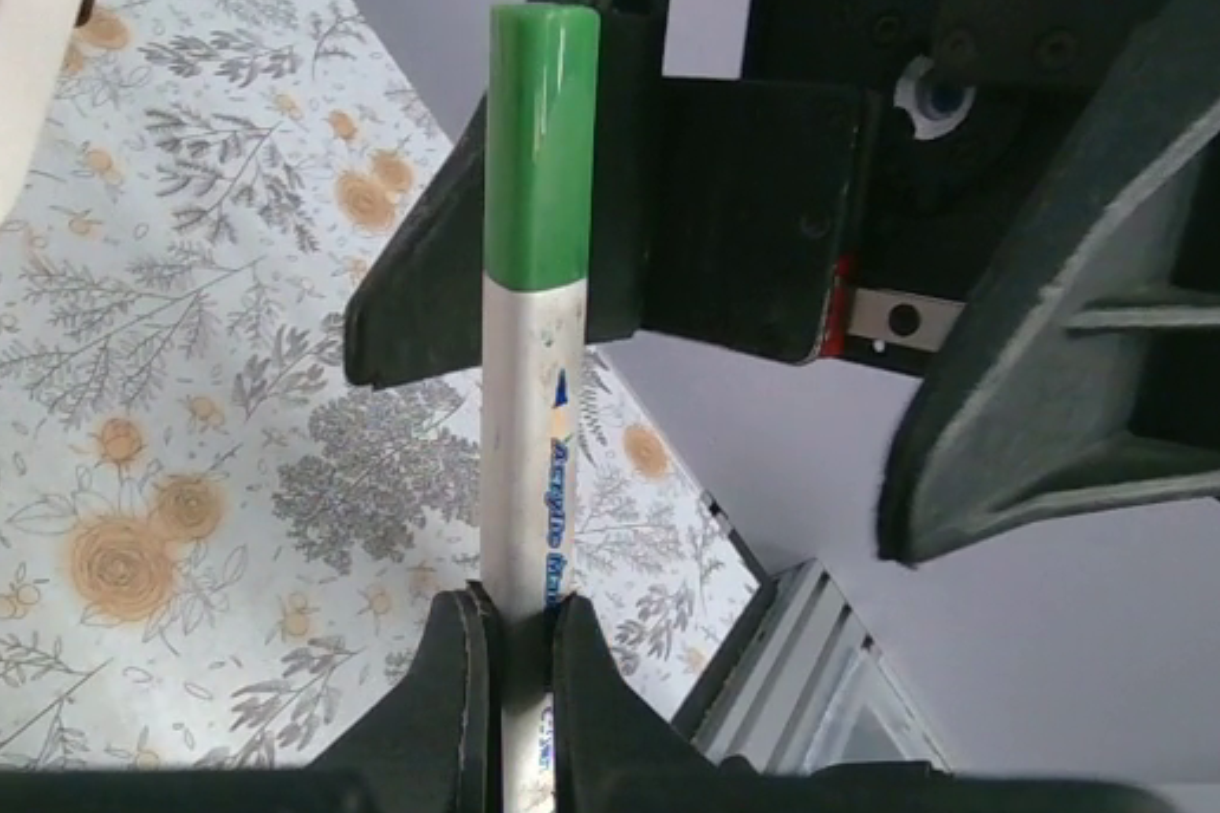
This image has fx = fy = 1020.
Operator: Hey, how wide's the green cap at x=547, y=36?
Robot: around 12 millimeters
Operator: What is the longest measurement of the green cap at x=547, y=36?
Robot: around 31 millimeters
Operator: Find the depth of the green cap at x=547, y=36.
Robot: around 107 millimeters
